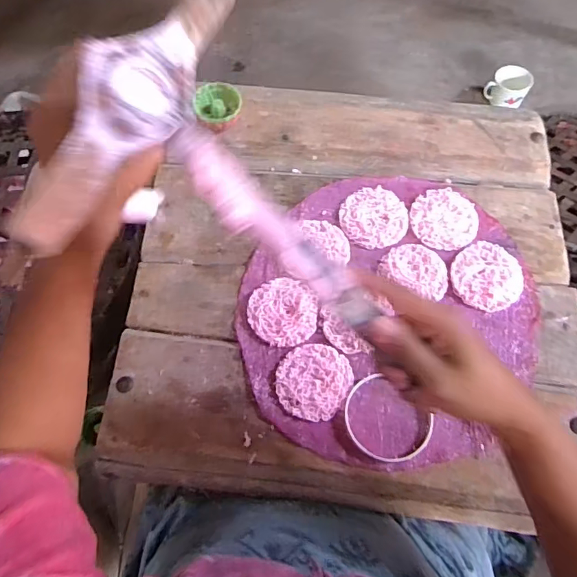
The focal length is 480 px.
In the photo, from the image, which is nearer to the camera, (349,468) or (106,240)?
(106,240)

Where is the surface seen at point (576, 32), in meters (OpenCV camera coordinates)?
(0.714, -0.634, 1.196)

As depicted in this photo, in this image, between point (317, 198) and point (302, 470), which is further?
point (317, 198)

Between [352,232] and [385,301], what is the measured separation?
262 millimetres

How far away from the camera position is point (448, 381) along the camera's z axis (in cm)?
32.0

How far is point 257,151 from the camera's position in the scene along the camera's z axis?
2.078 ft

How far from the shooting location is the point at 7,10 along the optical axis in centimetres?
120.4

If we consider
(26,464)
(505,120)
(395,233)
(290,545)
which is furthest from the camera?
(505,120)

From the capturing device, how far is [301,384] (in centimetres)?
50.4

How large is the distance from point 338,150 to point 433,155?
0.122m

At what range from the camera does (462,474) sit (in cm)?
48.0

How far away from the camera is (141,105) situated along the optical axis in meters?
0.319

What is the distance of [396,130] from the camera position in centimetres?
64.5

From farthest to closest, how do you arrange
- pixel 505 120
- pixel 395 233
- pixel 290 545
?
pixel 505 120 > pixel 395 233 > pixel 290 545

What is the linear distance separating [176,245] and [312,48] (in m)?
0.786

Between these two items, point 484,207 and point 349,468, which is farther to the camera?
point 484,207

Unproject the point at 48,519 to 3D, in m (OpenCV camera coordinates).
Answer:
(-0.149, 0.144, 0.300)

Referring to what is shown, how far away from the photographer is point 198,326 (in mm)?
543

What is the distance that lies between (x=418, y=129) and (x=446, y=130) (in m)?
0.036

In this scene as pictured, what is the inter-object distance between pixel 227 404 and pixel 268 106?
399mm

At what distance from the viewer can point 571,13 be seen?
47.25 inches

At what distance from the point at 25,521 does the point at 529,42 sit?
54.56 inches

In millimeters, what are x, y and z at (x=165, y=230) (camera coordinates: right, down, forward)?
(-153, -72, 598)
